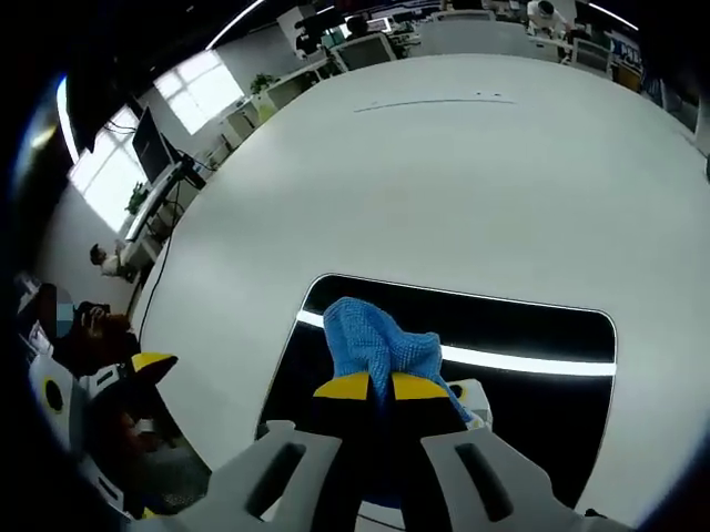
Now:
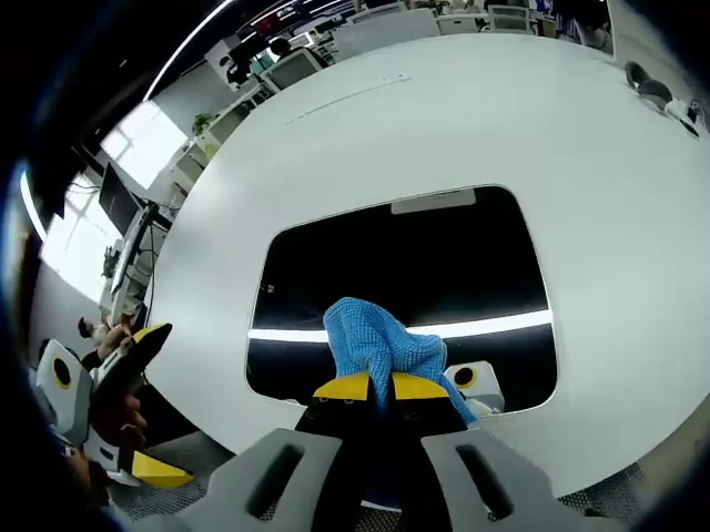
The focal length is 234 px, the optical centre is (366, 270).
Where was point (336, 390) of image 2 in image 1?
on the gripper
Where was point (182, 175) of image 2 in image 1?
[230, 129]
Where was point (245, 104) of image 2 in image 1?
[309, 75]
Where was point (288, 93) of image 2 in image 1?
[357, 77]
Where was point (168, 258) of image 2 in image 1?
[192, 223]
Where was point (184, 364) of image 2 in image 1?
[184, 363]
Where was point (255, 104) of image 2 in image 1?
[319, 78]
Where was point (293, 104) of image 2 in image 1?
[361, 91]
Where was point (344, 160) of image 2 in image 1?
[422, 189]
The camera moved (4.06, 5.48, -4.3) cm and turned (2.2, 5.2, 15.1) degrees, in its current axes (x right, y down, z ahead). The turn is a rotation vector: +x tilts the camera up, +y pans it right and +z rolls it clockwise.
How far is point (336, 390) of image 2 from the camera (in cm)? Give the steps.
In image 1: it moves with the camera, so can't triangulate
Depth ~ 8.7 cm
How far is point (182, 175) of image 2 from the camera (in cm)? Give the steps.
In image 1: (230, 129)
Lens distortion: too large to triangulate
Depth ~ 304.0 cm
